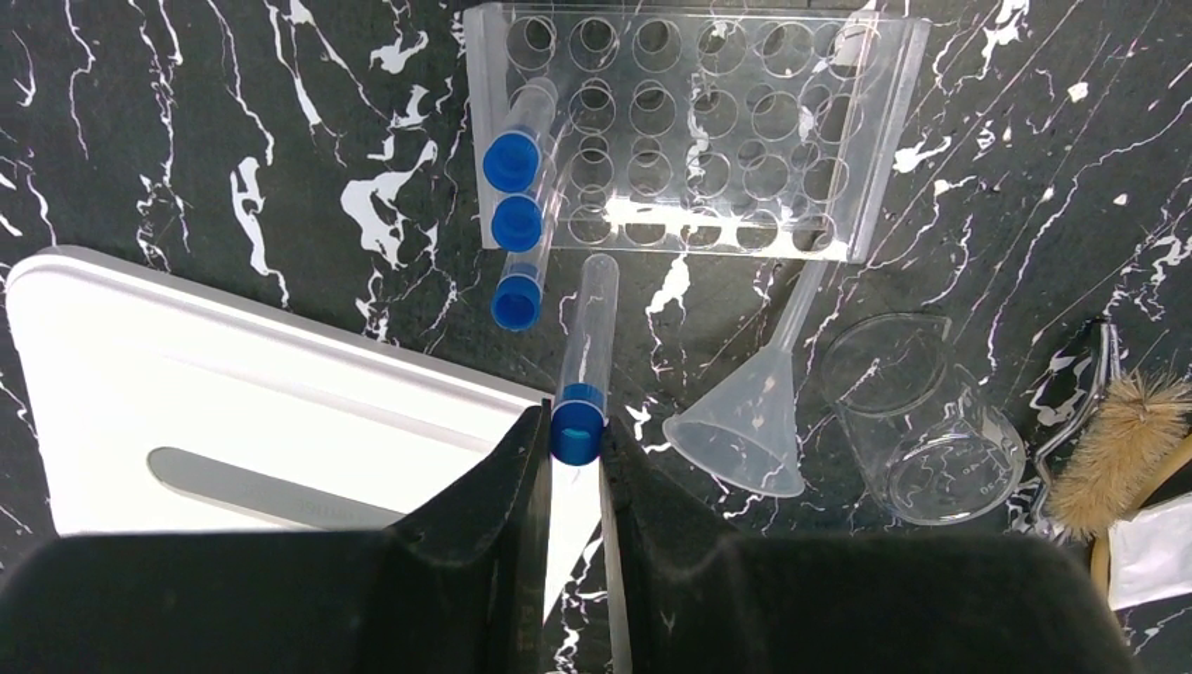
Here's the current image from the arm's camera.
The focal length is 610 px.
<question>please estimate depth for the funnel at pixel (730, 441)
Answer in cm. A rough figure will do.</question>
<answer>28</answer>
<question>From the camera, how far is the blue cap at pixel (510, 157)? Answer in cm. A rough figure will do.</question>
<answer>15</answer>
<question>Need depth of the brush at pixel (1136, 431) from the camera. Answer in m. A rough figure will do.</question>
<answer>0.24</answer>
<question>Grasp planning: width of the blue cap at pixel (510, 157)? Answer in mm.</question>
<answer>13</answer>
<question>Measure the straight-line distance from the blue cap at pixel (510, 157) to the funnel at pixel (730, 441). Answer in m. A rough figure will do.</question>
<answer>0.19</answer>
